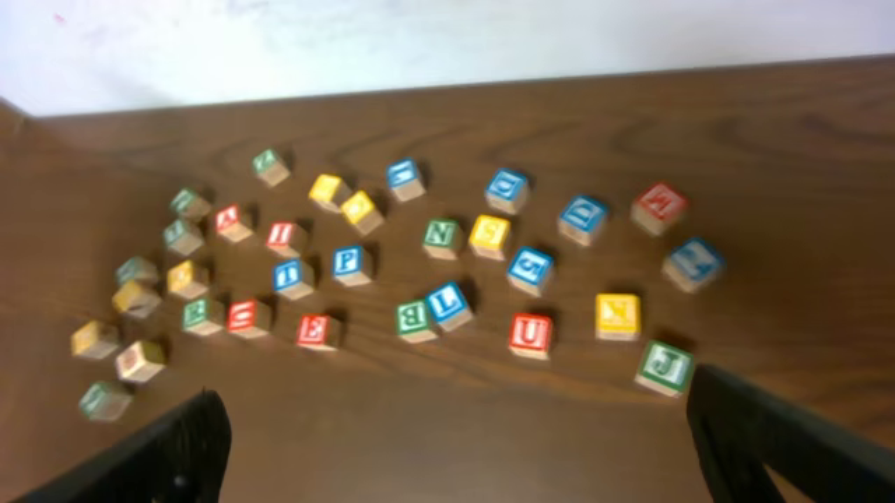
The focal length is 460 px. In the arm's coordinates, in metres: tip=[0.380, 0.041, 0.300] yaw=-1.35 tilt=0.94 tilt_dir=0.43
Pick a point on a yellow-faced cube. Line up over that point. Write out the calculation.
Yellow-faced cube: at (490, 236)
Spot straight below the gripper: (552, 467)
Offset right in the picture ≈ -0.034 m
Offset up in the picture ≈ 0.193 m
Picture right, in the arm's axes = (cos(yaw), sin(yaw)) = (cos(-1.35), sin(-1.35)) = (0.219, -0.976)
Picture up, in the arm's axes = (-sin(yaw), cos(yaw)) = (0.976, 0.219)
Move = offset right * picture right + offset up * picture up = -0.034 * (0.219, -0.976) + 0.193 * (0.976, 0.219) = (0.181, 0.075) m
New position = tip + move = (0.380, 0.041) + (0.181, 0.075) = (0.561, 0.116) m
Distance to move = sqrt(0.181^2 + 0.075^2) = 0.196 m
Lined up already (within 0.02 m)? 0.196 >= 0.02, so no
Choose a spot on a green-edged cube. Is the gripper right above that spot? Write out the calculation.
Green-edged cube: at (414, 326)
Spot straight below the gripper: (552, 467)
Offset right in the picture ≈ -0.106 m
Offset up in the picture ≈ 0.115 m
Picture right, in the arm's axes = (cos(yaw), sin(yaw)) = (cos(-1.35), sin(-1.35)) = (0.219, -0.976)
Picture up, in the arm's axes = (-sin(yaw), cos(yaw)) = (0.976, 0.219)
Move = offset right * picture right + offset up * picture up = -0.106 * (0.219, -0.976) + 0.115 * (0.976, 0.219) = (0.089, 0.129) m
New position = tip + move = (0.380, 0.041) + (0.089, 0.129) = (0.469, 0.170) m
Distance to move = sqrt(0.089^2 + 0.129^2) = 0.157 m
Lined up (within 0.02 m)? 0.157 >= 0.02, so no
